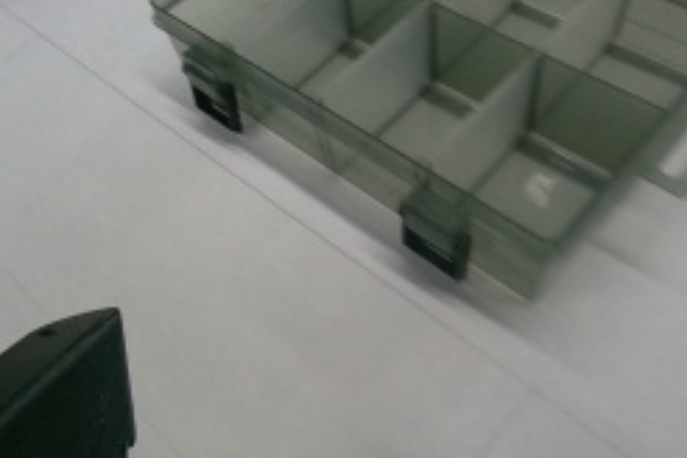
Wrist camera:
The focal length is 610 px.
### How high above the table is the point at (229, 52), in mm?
43 millimetres.

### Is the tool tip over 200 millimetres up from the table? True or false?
False.

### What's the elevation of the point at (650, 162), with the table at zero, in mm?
38 millimetres.

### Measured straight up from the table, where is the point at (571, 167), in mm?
0 millimetres.

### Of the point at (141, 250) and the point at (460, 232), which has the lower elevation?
The point at (141, 250).

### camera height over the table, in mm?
197 millimetres.

